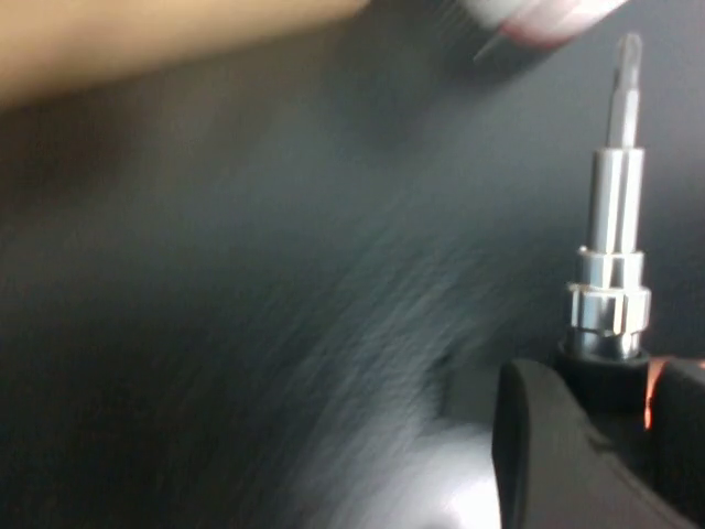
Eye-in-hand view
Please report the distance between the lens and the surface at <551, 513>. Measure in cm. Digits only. 6.5
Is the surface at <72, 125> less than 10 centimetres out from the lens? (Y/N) N
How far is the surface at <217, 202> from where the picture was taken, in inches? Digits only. 8.7
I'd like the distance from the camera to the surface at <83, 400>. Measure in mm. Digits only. 200
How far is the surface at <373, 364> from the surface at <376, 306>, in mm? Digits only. 20
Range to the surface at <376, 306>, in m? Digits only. 0.240
